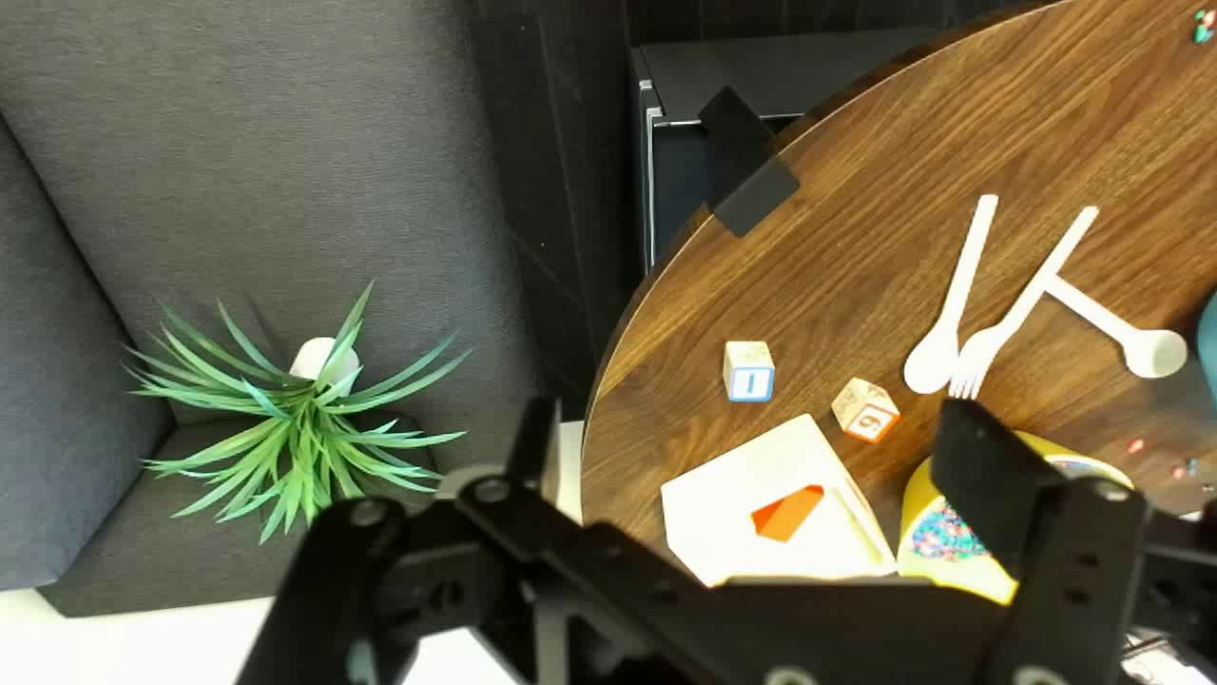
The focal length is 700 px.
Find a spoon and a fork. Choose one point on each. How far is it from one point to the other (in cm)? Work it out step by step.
Spoon: at (932, 358), depth ≈ 49.7 cm
Fork: at (982, 345), depth ≈ 49.8 cm
Difference across the image ≈ 3.7 cm
Depth difference = 49.8 − 49.7 = 0.1 cm
Total distance = √(difference across the image² + depth difference²) = √(3.7² + 0.1²) = 3.7 cm
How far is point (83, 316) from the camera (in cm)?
111.5
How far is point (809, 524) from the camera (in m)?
0.528
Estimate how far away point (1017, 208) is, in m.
0.444
